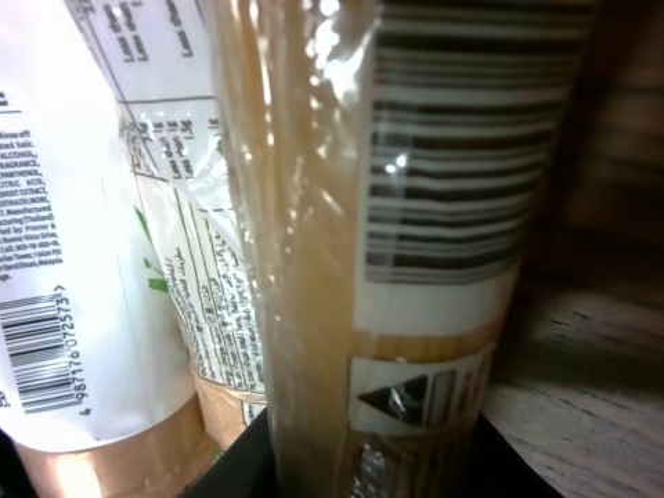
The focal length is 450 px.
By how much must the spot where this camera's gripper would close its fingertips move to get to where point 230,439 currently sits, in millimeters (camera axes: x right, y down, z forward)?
(-33, 12, 18)

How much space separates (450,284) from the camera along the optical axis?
5.3cm

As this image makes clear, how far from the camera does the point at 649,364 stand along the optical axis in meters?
0.075

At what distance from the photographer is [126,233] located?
0.333 feet

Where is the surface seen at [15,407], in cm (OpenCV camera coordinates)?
(-6.9, 3.5, 10.3)

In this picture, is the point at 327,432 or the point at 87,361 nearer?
the point at 327,432

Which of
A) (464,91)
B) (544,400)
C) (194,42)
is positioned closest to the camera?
(464,91)

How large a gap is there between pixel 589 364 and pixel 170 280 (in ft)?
0.274

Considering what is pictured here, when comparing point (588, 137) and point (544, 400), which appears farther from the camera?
point (544, 400)

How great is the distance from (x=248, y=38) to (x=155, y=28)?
26mm

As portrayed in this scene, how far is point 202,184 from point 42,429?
7.3 cm

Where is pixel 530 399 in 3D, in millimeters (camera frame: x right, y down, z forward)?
(42, 32, 92)

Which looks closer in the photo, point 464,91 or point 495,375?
point 464,91

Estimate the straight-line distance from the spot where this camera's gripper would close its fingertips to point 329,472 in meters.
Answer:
0.030

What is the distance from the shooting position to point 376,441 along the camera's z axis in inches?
2.41

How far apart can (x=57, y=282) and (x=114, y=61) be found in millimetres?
51

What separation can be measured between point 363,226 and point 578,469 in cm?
8.3

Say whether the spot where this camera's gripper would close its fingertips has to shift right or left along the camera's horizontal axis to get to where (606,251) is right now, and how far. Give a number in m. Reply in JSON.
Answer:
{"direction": "right", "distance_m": 0.038}

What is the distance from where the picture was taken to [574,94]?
0.063 m

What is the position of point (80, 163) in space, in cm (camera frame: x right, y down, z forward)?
(-5.0, -1.7, 9.4)

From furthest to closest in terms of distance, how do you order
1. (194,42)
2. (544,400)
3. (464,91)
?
(544,400)
(194,42)
(464,91)

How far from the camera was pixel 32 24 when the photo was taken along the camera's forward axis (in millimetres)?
82

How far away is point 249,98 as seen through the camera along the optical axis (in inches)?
2.08

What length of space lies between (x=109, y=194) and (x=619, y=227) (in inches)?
3.83

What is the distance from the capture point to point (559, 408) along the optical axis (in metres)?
0.089

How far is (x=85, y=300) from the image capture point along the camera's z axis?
101mm

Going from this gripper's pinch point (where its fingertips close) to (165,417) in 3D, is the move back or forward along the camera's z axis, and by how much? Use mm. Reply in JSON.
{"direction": "forward", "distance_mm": 21}
